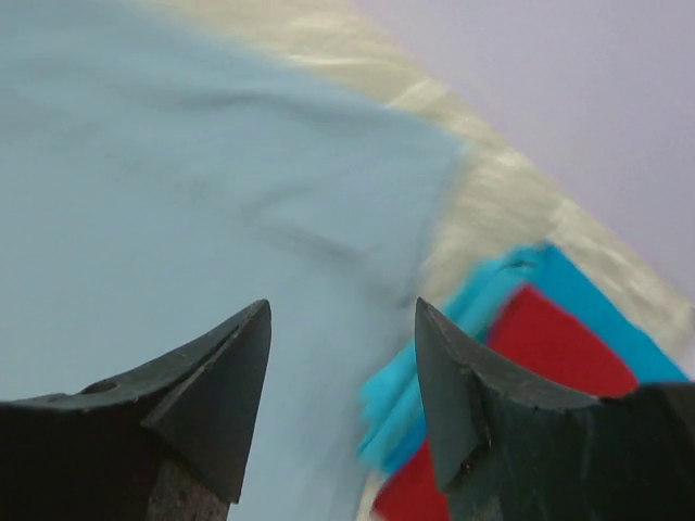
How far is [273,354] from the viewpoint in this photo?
0.304 metres

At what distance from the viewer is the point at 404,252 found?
1.086 ft

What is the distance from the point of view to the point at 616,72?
1.006 ft

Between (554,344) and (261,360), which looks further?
(554,344)

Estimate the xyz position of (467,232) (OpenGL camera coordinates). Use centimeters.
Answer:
(9.0, 2.1, -34.4)

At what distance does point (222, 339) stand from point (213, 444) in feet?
0.082

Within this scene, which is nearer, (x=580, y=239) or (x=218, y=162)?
(x=218, y=162)

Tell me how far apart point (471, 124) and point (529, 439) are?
33.6 cm

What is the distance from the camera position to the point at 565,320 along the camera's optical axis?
0.295 m

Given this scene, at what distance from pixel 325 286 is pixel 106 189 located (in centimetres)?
16.2

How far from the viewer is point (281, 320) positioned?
0.306m

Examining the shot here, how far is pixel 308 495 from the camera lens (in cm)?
30.4

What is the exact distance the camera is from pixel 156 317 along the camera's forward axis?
287 mm

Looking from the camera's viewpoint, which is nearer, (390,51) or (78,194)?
(78,194)

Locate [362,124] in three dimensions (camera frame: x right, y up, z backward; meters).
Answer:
(0.005, 0.103, -0.327)

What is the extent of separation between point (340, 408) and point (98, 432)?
27.5 centimetres

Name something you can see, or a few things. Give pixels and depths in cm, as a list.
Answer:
- shirt [163, 185]: 29.2 cm

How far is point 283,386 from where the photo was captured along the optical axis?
0.304 m
